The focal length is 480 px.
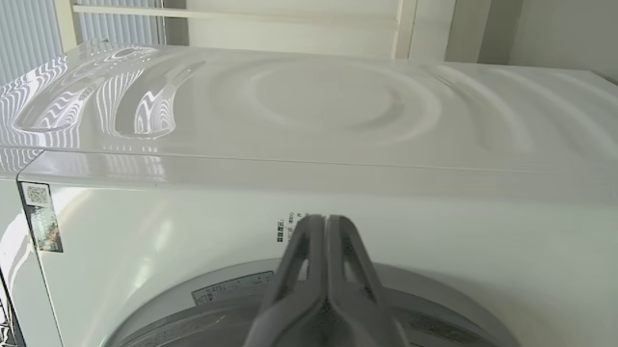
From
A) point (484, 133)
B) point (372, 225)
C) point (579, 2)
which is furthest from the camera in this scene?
point (579, 2)

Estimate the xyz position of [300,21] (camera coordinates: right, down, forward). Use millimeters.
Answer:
(-23, -404, 1276)

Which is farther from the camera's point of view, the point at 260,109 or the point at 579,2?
the point at 579,2

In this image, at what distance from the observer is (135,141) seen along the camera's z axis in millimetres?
441

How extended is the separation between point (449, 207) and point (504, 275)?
0.296 ft

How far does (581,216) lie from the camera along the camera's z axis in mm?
394

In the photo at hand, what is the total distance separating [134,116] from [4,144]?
0.120m

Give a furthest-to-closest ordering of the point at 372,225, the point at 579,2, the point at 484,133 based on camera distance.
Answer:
the point at 579,2 > the point at 484,133 > the point at 372,225

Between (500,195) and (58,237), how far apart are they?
0.369 metres

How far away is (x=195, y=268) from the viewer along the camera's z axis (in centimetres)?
39.8

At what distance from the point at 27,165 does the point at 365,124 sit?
1.048ft

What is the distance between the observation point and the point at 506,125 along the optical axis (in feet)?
1.752

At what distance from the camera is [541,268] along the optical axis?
415mm

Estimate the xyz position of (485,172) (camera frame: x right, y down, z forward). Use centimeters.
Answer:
(16.1, -0.1, 42.9)

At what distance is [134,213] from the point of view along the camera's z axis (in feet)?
1.225

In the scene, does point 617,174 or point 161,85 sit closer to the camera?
point 617,174

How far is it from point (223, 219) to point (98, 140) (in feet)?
0.506

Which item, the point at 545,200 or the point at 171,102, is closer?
the point at 545,200

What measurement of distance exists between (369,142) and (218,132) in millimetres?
151

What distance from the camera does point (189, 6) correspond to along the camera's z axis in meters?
1.254

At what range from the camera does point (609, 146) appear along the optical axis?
49.4cm

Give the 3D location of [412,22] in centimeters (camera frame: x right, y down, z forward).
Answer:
(27.9, -40.8, 129.2)

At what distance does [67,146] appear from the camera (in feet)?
1.385
